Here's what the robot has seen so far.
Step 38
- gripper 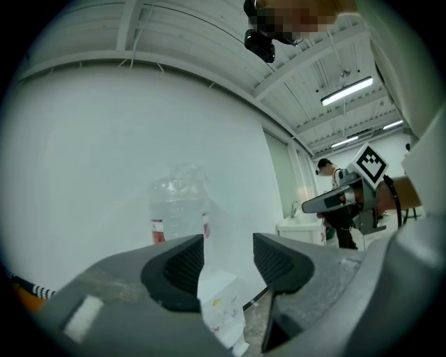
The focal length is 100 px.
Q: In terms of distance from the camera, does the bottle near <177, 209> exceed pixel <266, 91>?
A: no
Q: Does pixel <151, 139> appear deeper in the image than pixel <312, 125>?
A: no
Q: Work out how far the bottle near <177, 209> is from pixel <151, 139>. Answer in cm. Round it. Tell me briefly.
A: Just about 62cm.
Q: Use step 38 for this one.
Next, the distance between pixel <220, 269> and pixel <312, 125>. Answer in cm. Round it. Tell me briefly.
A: Best guess: 342cm.
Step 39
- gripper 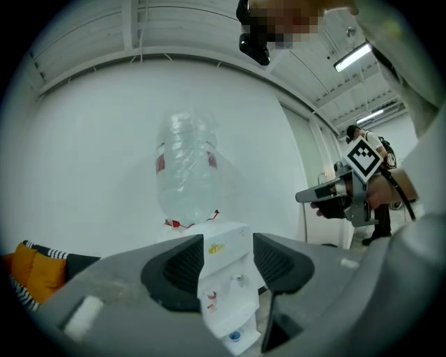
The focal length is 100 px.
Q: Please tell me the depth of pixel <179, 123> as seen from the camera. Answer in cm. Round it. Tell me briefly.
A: Roughly 33cm.
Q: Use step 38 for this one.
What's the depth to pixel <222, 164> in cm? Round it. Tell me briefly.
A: 95cm from the camera.
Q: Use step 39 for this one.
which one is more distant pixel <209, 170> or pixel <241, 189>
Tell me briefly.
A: Farther: pixel <241, 189>
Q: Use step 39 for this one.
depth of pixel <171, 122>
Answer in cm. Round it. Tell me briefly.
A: The depth is 34cm.
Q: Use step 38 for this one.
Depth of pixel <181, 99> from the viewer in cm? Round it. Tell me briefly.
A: Depth: 86cm.
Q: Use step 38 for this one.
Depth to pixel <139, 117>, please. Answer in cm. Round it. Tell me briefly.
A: Estimated at 60cm.
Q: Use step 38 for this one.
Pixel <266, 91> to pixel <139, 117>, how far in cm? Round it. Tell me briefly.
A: roughly 164cm
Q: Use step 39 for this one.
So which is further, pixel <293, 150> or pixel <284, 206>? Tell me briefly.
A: Pixel <293, 150> is deeper.
